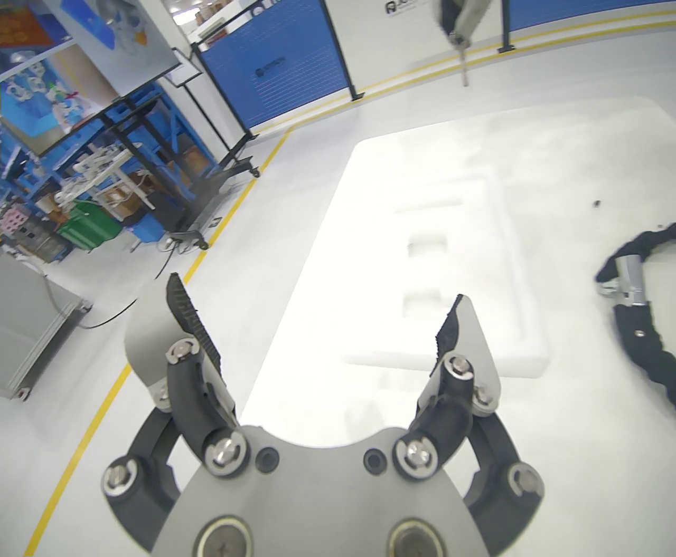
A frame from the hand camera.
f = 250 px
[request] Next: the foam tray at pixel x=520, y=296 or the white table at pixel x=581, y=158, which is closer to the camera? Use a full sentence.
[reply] Between the foam tray at pixel x=520, y=296 and the white table at pixel x=581, y=158, the lens is nearest to the foam tray.
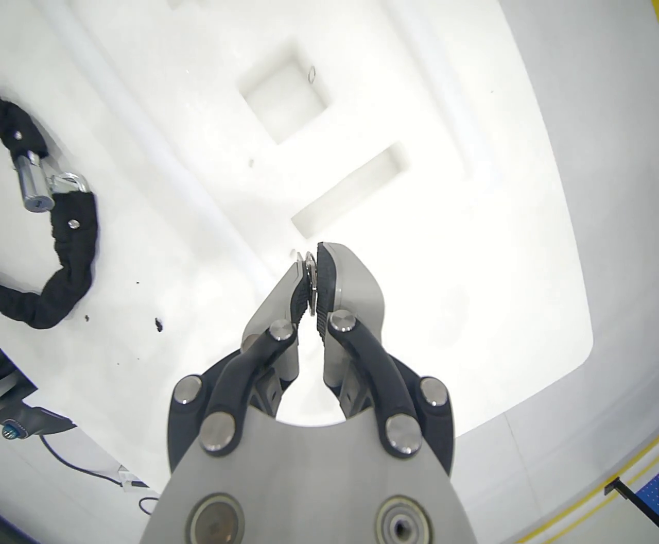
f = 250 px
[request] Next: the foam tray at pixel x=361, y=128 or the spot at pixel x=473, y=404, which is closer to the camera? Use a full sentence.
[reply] Between the foam tray at pixel x=361, y=128 and the spot at pixel x=473, y=404, the lens is nearest to the foam tray at pixel x=361, y=128.
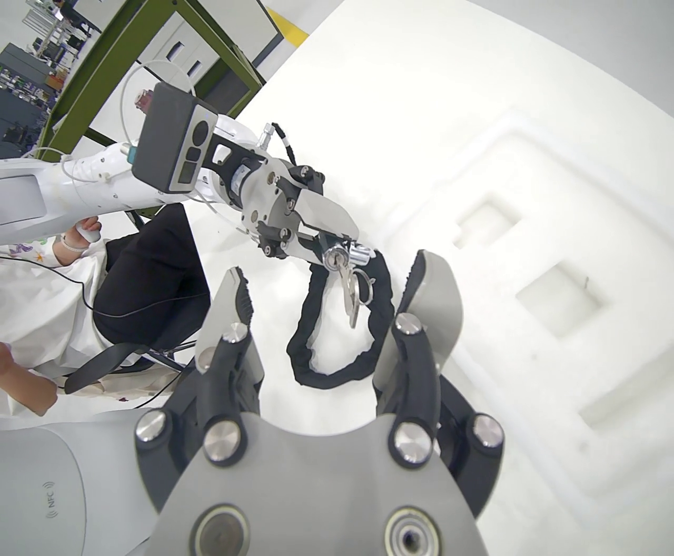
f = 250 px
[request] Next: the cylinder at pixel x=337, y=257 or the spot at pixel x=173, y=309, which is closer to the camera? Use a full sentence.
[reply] Between the cylinder at pixel x=337, y=257 and the spot at pixel x=173, y=309, the lens is nearest to the cylinder at pixel x=337, y=257.
